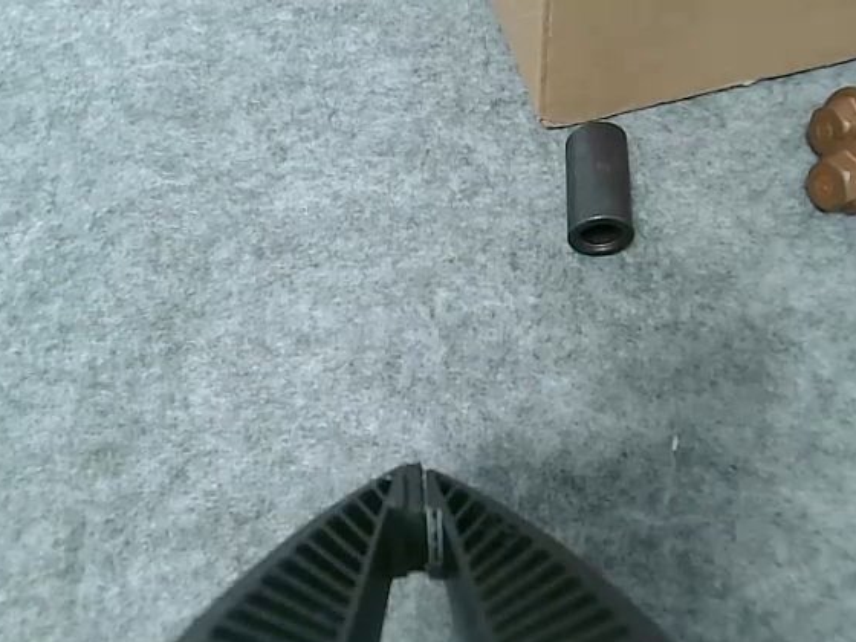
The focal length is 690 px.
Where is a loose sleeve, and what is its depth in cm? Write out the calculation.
Pixel: (601, 187)
Opposite edges: (594, 121), (601, 254)
Span in pixels = √((601 − 594)² + (254 − 121)²) = 133 px
Physical span ≈ 3.9 cm
Depth = focal length × physical span / span in pixels = 690 × 3.9 / 133 = 20.2 cm
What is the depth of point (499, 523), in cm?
11.3
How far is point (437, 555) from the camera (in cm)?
11.6
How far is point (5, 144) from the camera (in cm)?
23.5
